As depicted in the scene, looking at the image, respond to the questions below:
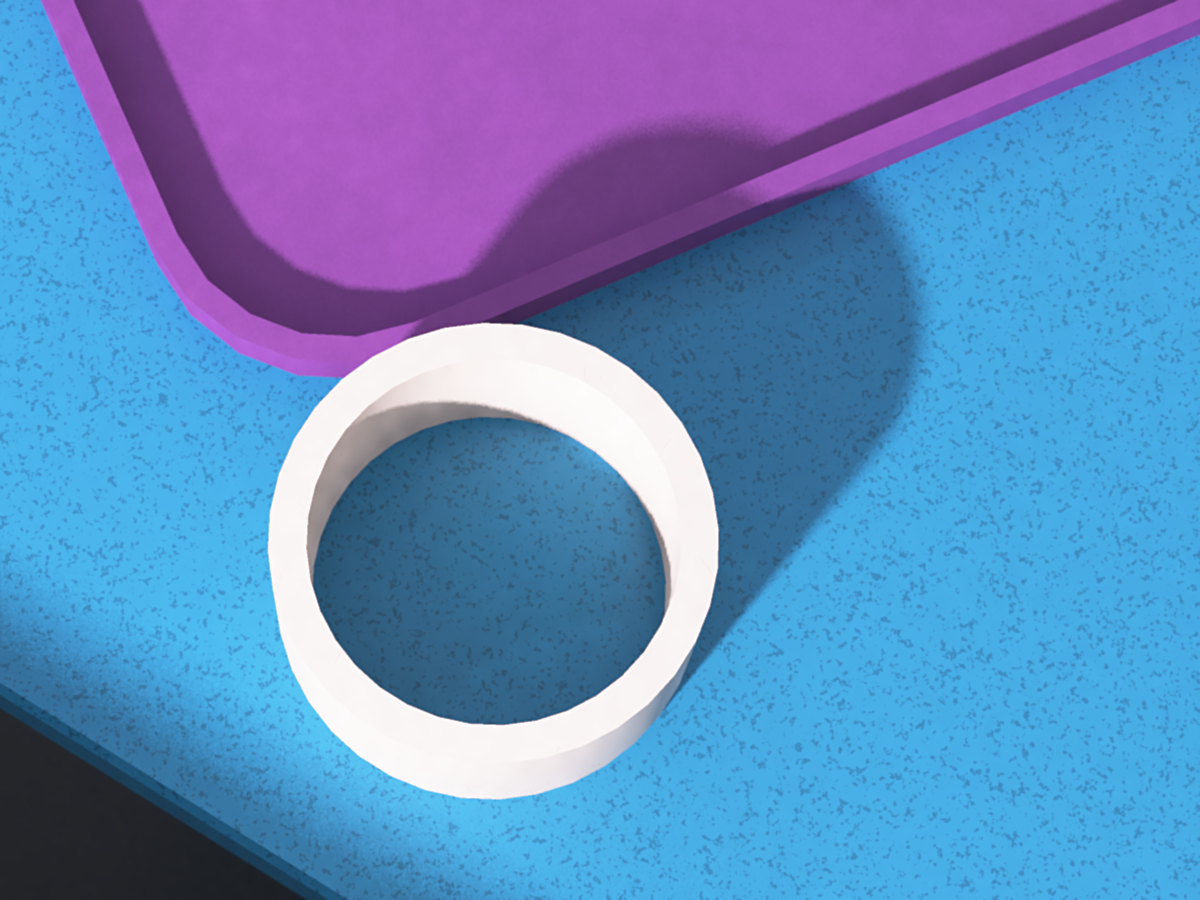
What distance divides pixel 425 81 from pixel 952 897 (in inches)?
8.35

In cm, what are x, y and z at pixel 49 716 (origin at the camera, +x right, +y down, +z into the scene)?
(-11.7, 5.6, 81.4)

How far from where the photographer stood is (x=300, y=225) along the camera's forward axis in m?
0.838

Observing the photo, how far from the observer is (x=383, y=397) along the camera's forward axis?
2.579ft

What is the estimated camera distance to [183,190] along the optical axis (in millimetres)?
839

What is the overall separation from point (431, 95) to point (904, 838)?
0.633 feet

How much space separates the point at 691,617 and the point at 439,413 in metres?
0.082

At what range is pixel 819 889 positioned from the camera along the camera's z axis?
0.812 metres

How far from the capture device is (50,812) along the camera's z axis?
1536 mm

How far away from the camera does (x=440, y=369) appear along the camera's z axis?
0.787 m

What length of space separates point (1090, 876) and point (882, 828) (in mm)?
45

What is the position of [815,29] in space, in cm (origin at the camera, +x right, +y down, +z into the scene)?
(4.8, -9.4, 85.5)

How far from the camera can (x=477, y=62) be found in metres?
0.849

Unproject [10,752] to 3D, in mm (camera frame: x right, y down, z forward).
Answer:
(-237, 121, 1541)

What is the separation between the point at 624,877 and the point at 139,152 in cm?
18.8

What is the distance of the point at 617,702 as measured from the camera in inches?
30.34

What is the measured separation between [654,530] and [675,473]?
0.048 metres

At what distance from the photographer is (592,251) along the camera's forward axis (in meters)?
0.829
